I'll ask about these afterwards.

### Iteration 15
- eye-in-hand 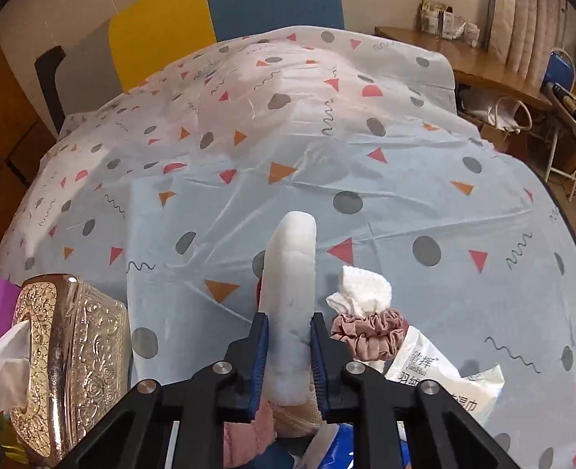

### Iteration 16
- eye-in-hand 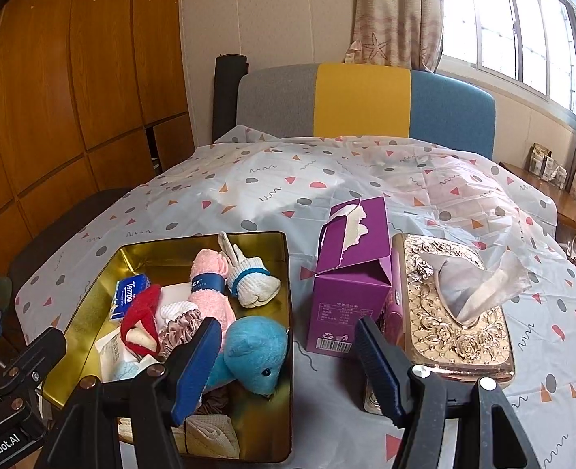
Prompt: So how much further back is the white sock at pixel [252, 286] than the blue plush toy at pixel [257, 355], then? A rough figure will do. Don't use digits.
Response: Four inches

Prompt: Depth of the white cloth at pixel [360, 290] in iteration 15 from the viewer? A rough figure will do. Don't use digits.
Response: Seven inches

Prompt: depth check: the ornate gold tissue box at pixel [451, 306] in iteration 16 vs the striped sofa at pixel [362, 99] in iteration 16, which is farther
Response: The striped sofa

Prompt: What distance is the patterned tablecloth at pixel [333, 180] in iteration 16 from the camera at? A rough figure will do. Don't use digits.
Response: Twenty-three inches

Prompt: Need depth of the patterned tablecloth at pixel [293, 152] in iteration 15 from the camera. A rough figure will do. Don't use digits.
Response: Eleven inches

